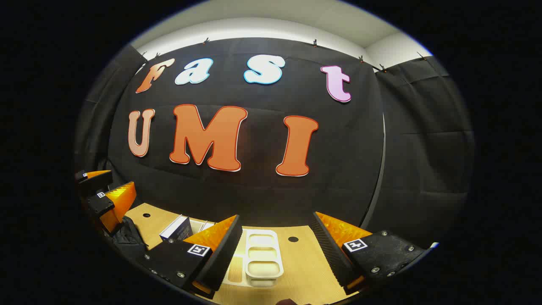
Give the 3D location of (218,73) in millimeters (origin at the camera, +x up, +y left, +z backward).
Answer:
(451, 258, -505)

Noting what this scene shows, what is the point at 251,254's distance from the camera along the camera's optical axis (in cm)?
29.2

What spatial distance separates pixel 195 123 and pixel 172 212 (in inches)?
23.77

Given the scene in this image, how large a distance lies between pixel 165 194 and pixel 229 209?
0.394 m

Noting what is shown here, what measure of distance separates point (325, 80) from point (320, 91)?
0.096 metres

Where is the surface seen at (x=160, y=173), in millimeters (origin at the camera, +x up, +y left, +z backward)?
(-101, 592, -542)

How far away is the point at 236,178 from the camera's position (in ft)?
1.938

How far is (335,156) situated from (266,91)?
0.482m

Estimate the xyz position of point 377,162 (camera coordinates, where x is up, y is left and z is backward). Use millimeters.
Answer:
(-42, -671, -679)

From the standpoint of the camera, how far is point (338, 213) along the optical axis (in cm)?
70.2

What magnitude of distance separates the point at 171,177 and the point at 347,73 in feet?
3.911

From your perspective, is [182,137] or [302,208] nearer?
[182,137]

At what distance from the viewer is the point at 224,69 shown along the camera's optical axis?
50.6 centimetres

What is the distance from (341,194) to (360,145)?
332 mm

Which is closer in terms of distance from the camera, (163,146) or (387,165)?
(163,146)

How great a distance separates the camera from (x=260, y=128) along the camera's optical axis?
0.555m

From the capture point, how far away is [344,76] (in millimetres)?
589

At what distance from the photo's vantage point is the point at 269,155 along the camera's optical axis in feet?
1.914

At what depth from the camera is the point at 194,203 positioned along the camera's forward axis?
60.4cm

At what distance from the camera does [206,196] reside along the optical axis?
0.601 meters
